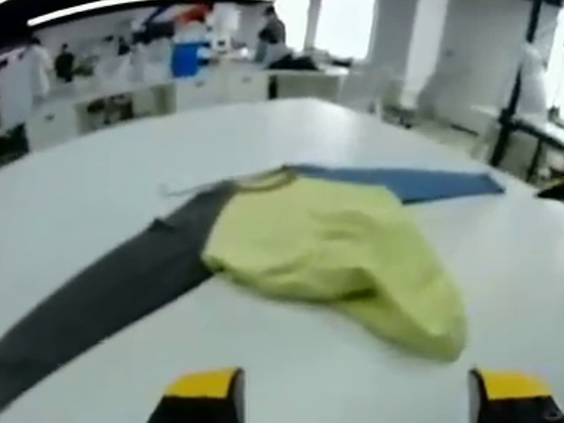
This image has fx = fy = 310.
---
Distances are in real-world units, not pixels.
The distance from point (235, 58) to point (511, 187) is 5.60m.
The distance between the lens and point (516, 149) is 1.75m.
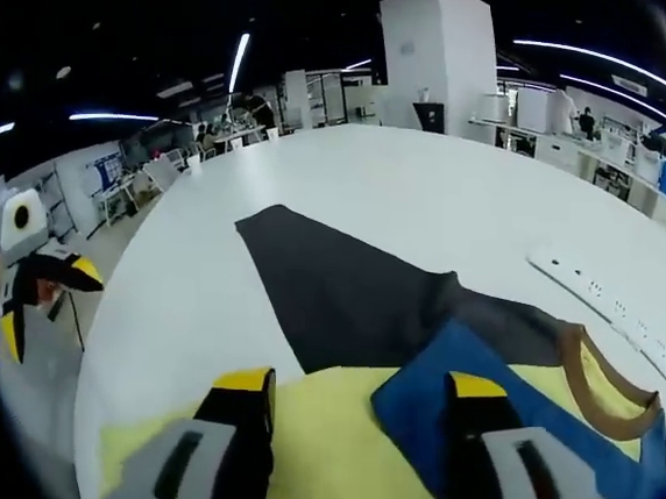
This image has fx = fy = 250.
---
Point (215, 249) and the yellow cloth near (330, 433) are 0.30m apart.
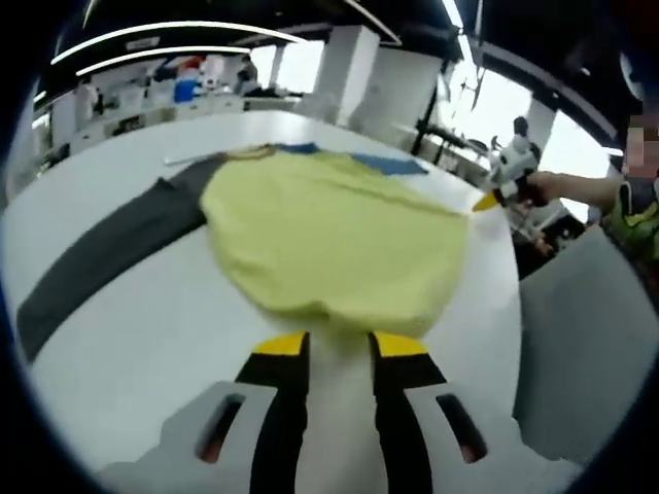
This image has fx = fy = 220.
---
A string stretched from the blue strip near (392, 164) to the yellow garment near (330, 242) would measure 0.41m.
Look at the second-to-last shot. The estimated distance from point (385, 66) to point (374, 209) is 3.24m.
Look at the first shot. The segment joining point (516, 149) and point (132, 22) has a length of 6.34m.
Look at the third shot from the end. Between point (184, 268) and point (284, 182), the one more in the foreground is point (184, 268).
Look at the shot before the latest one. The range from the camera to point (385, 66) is 2.51m.
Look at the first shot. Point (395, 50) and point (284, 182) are 4.23m apart.
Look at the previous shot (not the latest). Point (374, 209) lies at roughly 0.36m from the camera.
